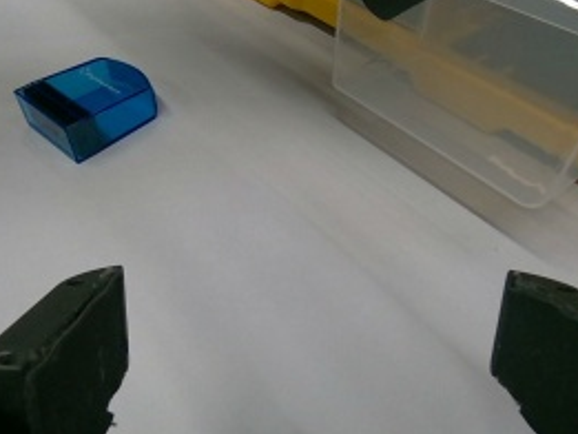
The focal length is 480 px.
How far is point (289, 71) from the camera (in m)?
0.292
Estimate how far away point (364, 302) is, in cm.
18.6
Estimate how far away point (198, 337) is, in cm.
17.9
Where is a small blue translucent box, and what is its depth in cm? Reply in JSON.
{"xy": [89, 105], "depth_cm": 24.7}
